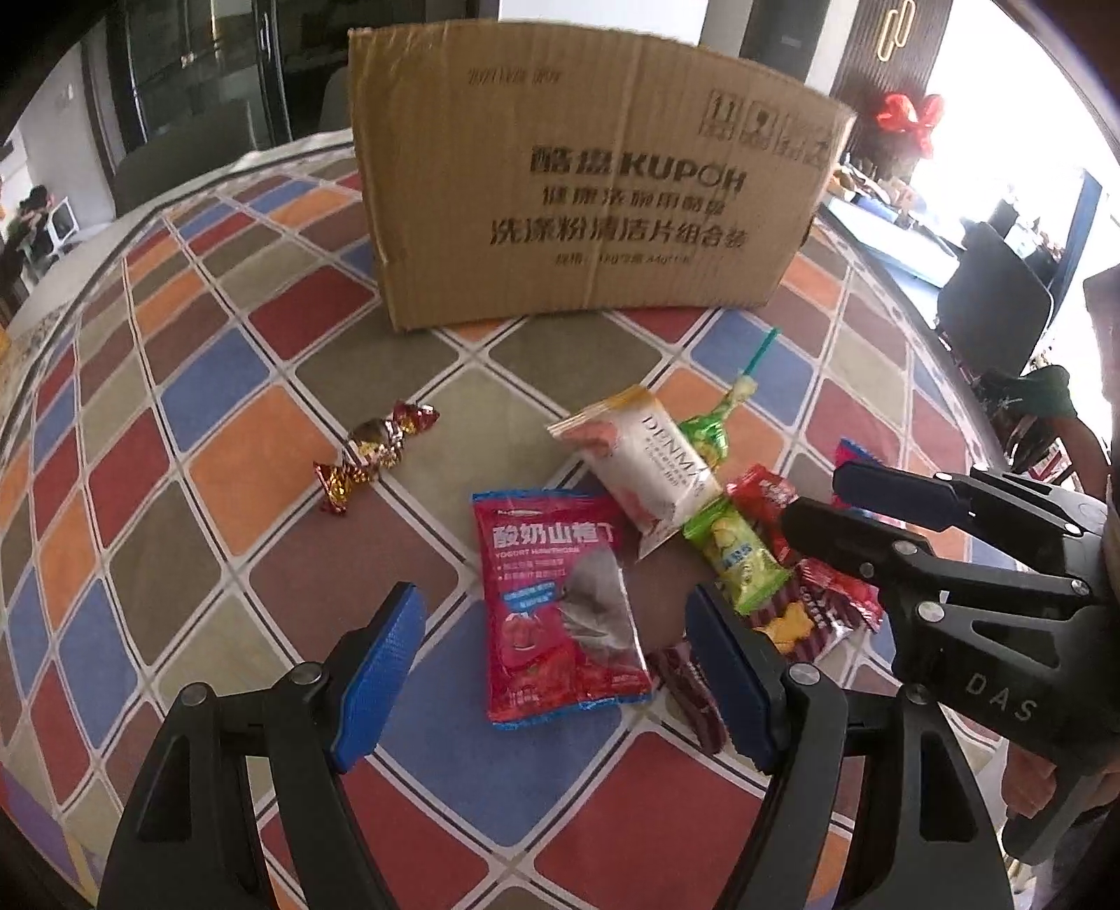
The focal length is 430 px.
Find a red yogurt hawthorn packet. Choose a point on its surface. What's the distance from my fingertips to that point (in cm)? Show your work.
Where the fingertips would meet: pixel (553, 588), depth ≈ 13.1 cm
Red yogurt hawthorn packet: pixel (561, 603), depth ≈ 13.2 cm
Ahead = object depth - fingertip depth = 13.2 - 13.1 = 0.1 cm
Right of the fingertips ≈ 0.2 cm
Down from the fingertips ≈ 0.5 cm
Straight-line distance = √(ahead² + right² + down²) = √(0.1² + 0.2² + 0.5²) = 0.5 cm
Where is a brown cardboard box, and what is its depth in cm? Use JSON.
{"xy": [589, 176], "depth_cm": 14.4}
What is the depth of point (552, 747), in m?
0.12
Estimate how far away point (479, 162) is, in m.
0.13
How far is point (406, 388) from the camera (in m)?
0.19
